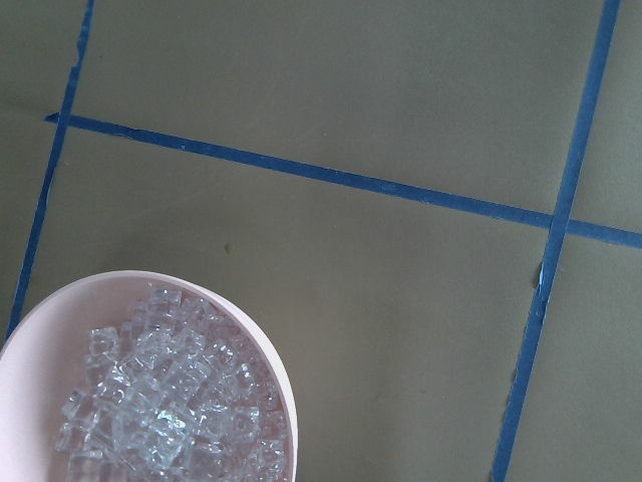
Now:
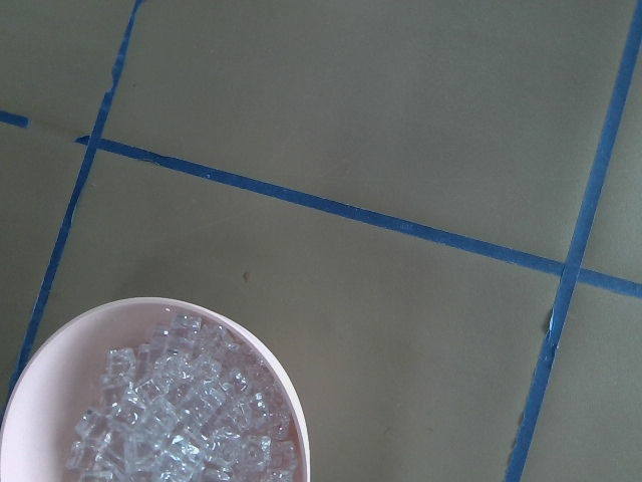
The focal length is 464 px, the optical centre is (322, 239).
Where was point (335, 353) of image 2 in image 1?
[322, 321]
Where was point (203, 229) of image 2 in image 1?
[180, 202]
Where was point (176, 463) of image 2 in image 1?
[163, 438]
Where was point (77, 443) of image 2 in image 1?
[65, 425]
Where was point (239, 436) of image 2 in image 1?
[226, 408]
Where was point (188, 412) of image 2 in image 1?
[173, 387]
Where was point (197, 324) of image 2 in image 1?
[177, 298]
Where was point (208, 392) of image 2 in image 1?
[192, 366]
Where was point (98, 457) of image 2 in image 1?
[87, 437]
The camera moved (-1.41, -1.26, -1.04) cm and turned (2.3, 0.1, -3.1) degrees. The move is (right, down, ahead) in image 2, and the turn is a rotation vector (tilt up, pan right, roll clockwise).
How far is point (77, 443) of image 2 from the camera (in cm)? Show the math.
In image 1: (65, 425)
Lens distortion: small
With the camera's turn undone = (65, 425) rotated by (-2.3, -0.1, 3.1) degrees = (49, 433)
Shift in x = 49 - 77 = -28 px
Pixels from centre = 49 - 322 = -273 px
Depth = (focal length * move right - pixels from centre * move ahead) / shift = (464 * (-1.41) - (-273) * (-1.04)) / (-28) = (-654.24 - 283.92) / (-28) = -938.16 / (-28) = 33.5 cm
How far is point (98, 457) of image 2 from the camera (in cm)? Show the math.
In image 1: (87, 437)
Lens distortion: small
With the camera's turn undone = (87, 437) rotated by (-2.3, -0.1, 3.1) degrees = (71, 446)
Shift in x = 71 - 98 = -27 px
Pixels from centre = 71 - 322 = -251 px
Depth = (focal length * move right - pixels from centre * move ahead) / shift = (464 * (-1.41) - (-251) * (-1.04)) / (-27) = (-654.24 - 261.04) / (-27) = -915.28 / (-27) = 33.9 cm
